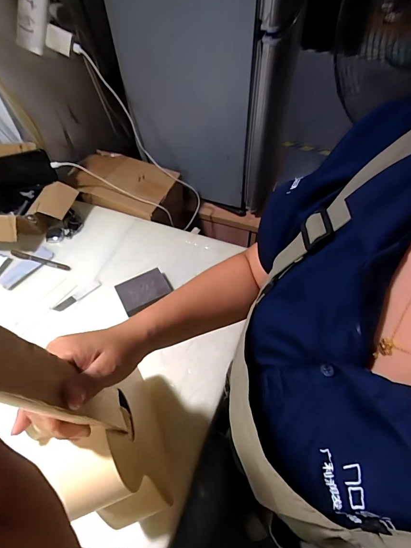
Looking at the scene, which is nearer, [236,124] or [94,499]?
[94,499]

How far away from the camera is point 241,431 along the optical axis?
0.280 metres

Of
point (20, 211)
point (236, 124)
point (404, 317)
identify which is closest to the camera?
point (404, 317)

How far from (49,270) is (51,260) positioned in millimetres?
24

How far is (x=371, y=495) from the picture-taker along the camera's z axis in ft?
0.581

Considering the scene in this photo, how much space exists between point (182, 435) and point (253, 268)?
1.021 ft

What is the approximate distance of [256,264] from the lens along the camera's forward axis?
0.394 m

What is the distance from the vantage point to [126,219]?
79.6 centimetres

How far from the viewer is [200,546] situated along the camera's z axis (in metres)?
0.988

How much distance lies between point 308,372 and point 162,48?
2.824ft

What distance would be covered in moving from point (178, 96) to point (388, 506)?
0.970 m

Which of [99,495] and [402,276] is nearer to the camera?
[402,276]

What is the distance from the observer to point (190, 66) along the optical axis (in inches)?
34.07

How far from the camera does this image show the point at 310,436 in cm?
21.9

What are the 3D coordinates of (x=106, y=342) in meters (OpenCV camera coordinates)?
(-0.081, 0.056, 0.271)

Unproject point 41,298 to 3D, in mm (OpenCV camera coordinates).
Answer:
(-330, 50, 672)

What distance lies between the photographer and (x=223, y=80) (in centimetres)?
90.3

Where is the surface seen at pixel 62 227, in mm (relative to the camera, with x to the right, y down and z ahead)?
(-332, -107, 781)

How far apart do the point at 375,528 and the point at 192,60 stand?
0.968 m

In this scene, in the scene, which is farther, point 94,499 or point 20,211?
point 20,211

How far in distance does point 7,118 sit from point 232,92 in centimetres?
56.3

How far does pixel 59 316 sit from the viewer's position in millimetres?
647

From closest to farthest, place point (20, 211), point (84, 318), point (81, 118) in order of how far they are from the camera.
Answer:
point (84, 318) < point (20, 211) < point (81, 118)
